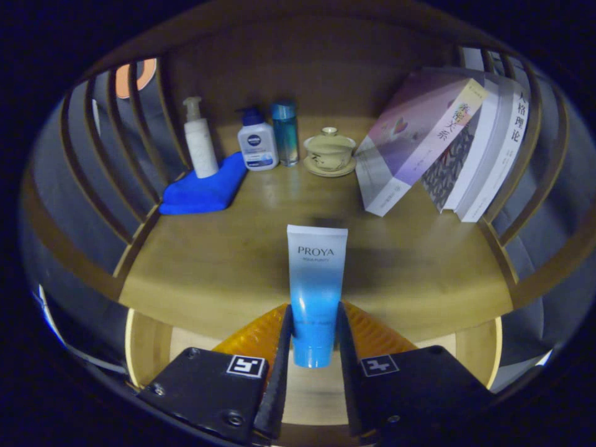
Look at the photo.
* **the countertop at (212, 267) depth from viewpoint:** 21.4 cm
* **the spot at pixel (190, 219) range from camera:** 28.1 cm
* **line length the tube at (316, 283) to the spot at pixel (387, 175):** 16.3 cm
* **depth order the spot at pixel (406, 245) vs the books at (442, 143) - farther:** The spot at pixel (406, 245)
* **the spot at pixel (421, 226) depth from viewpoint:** 22.2 cm
